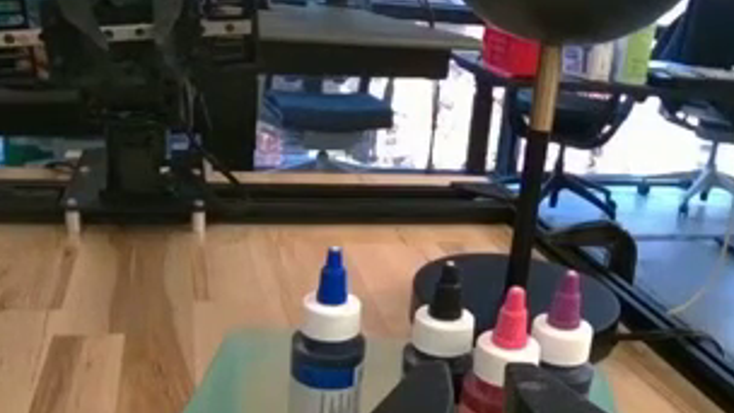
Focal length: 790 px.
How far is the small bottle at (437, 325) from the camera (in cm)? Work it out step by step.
Actual size: about 2.8 cm
Edge pixels: (413, 318), (473, 336)
Size in pixels = sqrt((473 - 413)^2 + (336 - 318)^2) = 63 px
Depth = focal length * actual size / size in pixels = 790 * 2.8 / 63 = 35.1 cm
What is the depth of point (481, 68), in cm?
255.3
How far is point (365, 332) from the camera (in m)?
0.554
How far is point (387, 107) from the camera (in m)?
3.453
